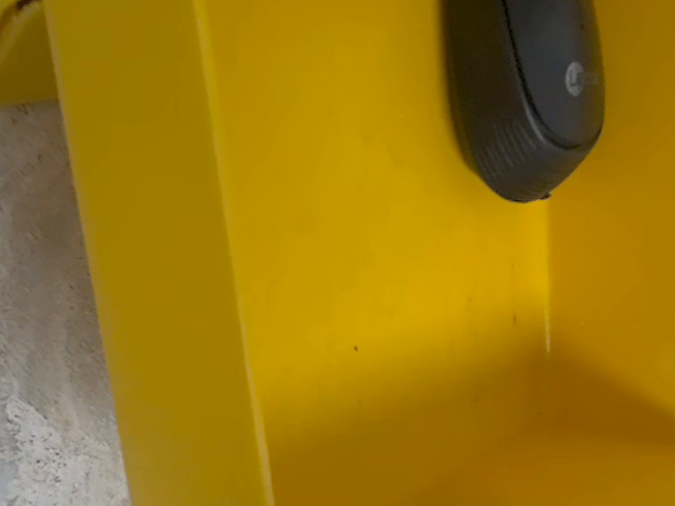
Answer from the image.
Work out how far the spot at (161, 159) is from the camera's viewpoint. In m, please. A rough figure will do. 0.10 m
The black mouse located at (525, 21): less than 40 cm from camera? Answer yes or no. Yes
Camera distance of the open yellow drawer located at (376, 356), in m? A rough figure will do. 0.20 m
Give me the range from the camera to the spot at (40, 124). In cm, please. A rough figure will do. 20 cm
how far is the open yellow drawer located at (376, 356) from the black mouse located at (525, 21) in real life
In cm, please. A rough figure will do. 10 cm
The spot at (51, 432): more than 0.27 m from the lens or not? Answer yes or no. No
